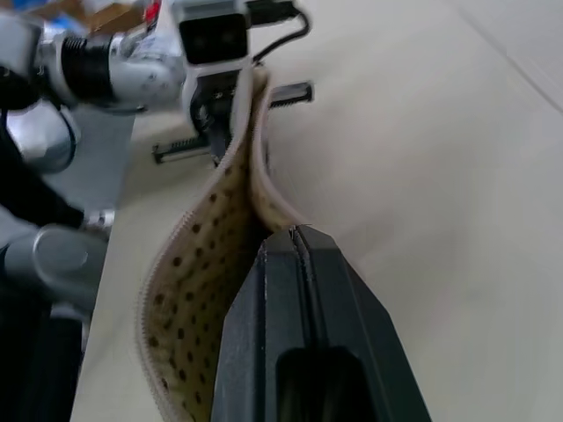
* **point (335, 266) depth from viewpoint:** 7.0cm
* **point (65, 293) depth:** 40.0cm
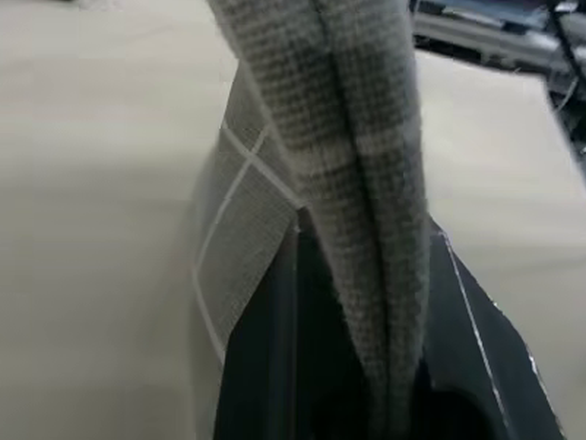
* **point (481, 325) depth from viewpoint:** 6.6cm
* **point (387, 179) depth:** 6.0cm
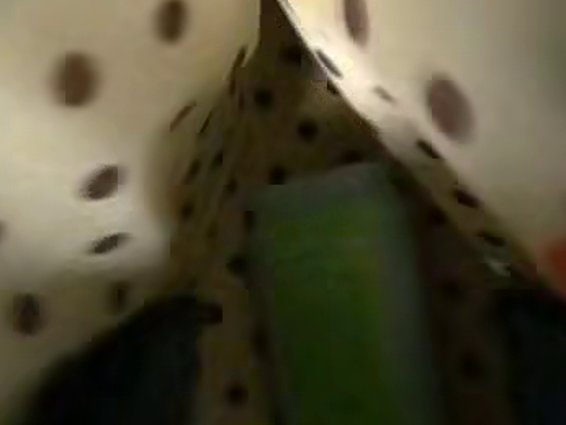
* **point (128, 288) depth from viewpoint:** 8.9cm
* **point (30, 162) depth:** 7.2cm
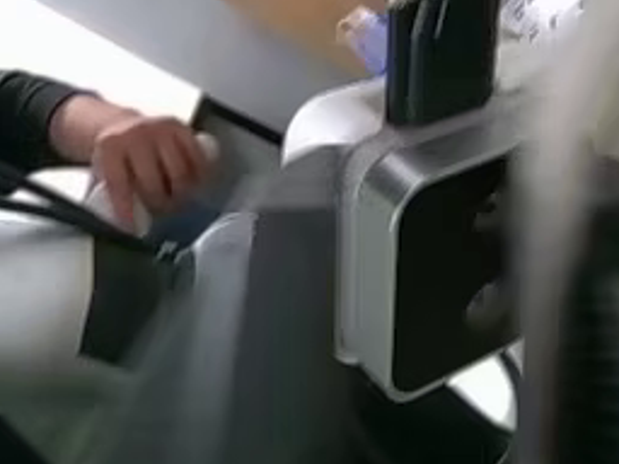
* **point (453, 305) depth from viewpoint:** 13.2cm
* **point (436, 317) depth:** 13.1cm
